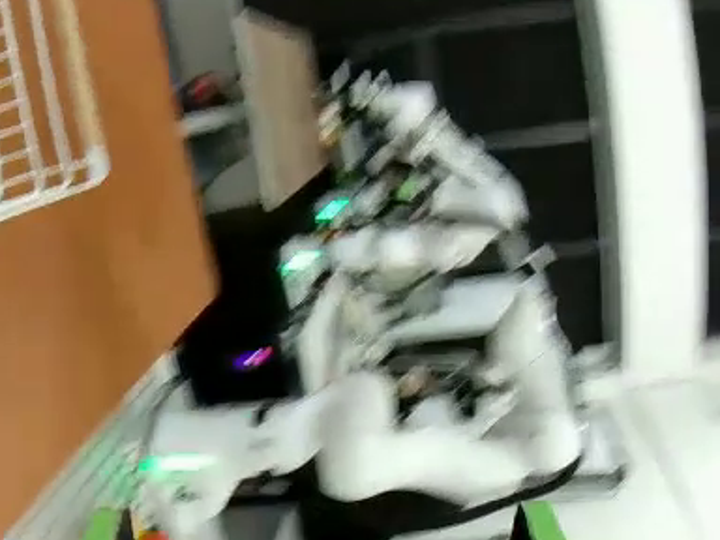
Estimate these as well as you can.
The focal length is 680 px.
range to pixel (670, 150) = 10.5 feet
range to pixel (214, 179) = 7.5 feet
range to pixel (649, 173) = 10.7 feet
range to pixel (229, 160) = 7.5 feet
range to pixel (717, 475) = 9.0 feet
